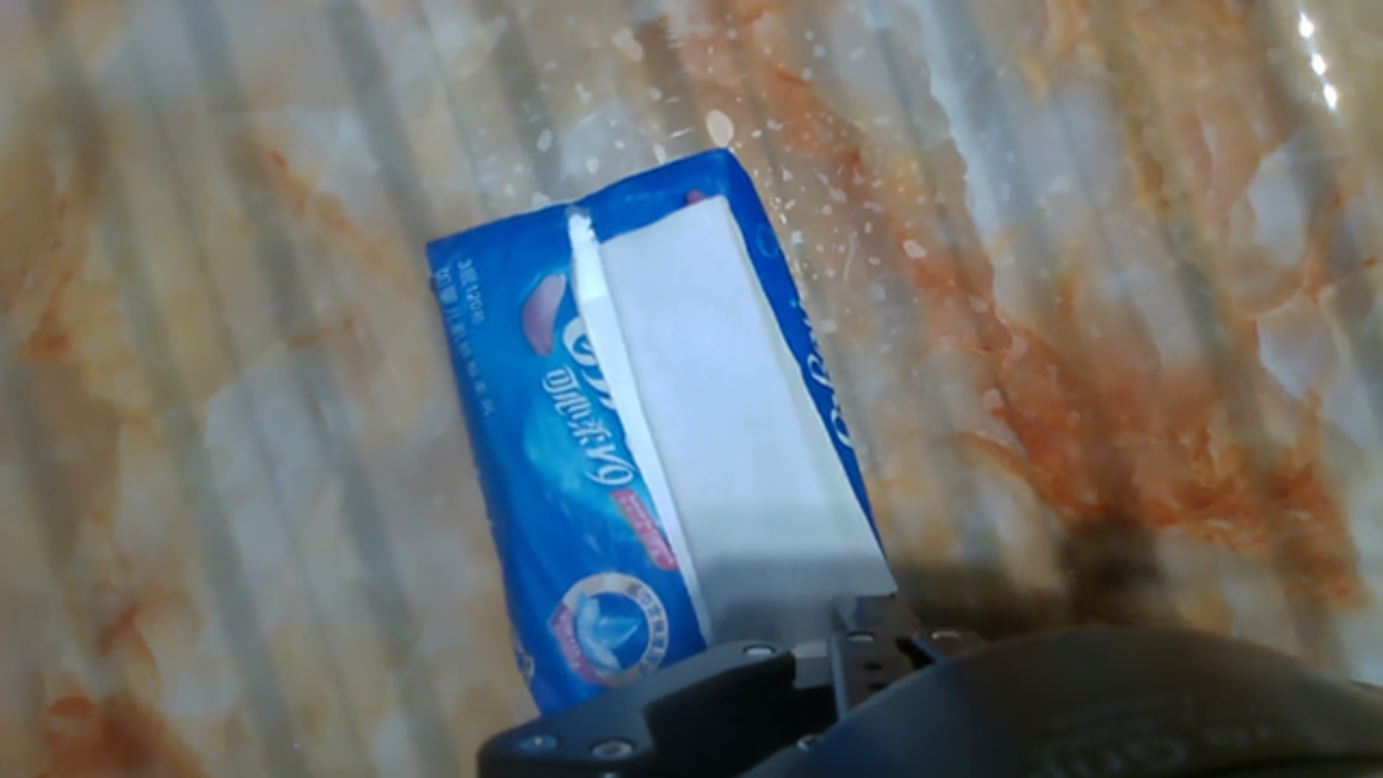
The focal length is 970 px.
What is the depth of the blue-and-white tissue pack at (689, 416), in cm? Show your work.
Physical span ~ 9.8 cm
Opposite edges: (482, 478), (828, 376)
Span in the image = sqrt((828 - 482)**2 + (478 - 376)**2) = 361 px
Distance = focal length * physical span / span in the image = 970 * 9.8 / 361 = 26.3 cm
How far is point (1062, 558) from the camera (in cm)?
30.7
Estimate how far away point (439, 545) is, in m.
0.31
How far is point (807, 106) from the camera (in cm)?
31.0
